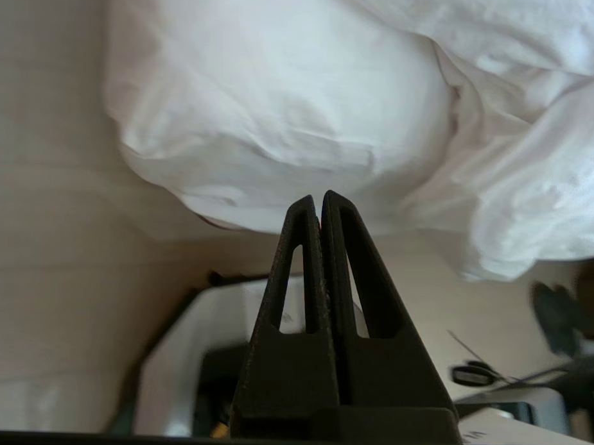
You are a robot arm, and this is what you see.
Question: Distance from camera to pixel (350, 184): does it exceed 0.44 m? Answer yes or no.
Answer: Yes.

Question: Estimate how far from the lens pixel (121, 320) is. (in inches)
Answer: 33.7 in.

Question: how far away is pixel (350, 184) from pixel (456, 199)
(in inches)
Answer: 5.4 in.

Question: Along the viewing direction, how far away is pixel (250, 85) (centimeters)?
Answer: 39.1 cm.

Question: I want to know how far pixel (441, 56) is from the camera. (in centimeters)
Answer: 49.0 cm.

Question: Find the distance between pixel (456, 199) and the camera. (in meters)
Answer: 0.468 m.

